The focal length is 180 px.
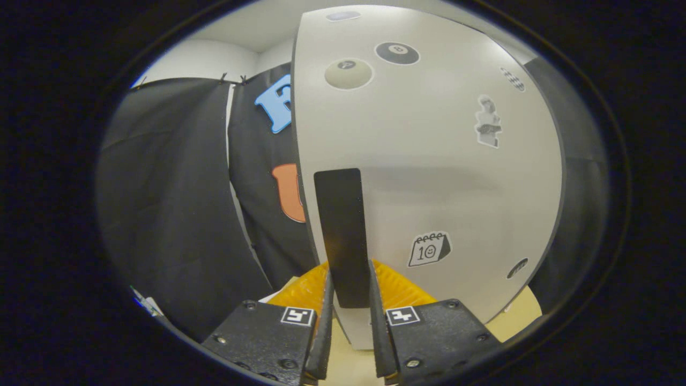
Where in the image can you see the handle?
(342, 230)

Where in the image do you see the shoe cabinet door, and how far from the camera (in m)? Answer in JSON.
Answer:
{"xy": [429, 177], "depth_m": 0.143}

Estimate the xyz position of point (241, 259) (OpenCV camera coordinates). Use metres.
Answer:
(-0.607, 0.384, 0.807)

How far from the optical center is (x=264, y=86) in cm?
67.7

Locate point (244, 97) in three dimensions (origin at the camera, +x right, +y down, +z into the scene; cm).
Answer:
(-60.1, -67.9, 70.7)

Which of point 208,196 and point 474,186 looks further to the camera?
point 208,196

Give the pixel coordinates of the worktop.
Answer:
(517,313)

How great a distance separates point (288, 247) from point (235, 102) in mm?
1019

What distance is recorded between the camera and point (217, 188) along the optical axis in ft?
2.38

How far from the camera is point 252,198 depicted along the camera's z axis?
797 millimetres

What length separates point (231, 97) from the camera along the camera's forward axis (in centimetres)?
72.1

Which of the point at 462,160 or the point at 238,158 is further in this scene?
the point at 238,158

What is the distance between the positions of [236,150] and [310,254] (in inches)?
28.80

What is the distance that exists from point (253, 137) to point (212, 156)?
0.854 ft

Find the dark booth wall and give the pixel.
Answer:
[171, 203]

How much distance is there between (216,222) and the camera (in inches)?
27.95

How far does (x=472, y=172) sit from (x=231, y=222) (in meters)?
1.01

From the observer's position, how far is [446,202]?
0.15 meters

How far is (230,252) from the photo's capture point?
756 mm

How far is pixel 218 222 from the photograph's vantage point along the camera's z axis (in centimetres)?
72.4
